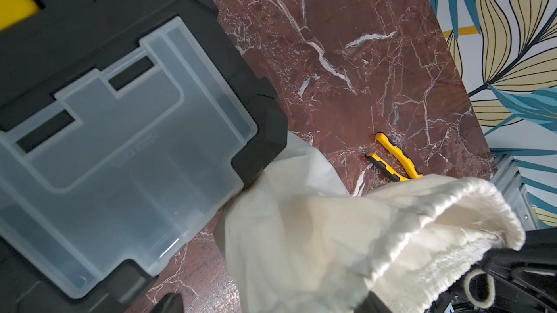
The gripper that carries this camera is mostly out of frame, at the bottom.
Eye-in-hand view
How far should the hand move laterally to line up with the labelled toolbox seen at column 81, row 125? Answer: left: 3.7 inches
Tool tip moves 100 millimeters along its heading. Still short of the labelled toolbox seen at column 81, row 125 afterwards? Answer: no
